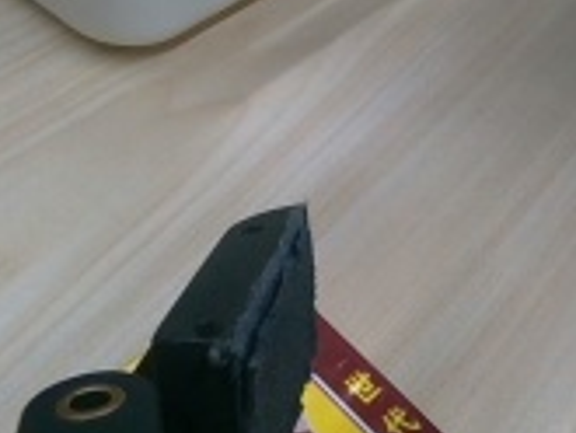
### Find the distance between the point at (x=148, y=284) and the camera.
around 19.7 centimeters

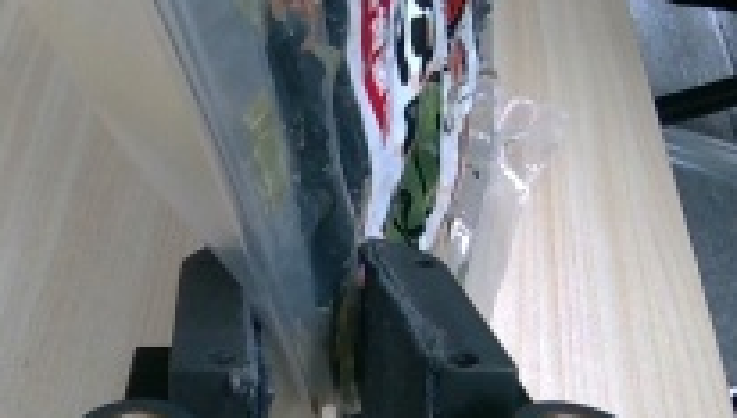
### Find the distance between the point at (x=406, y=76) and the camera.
around 13.4 centimeters

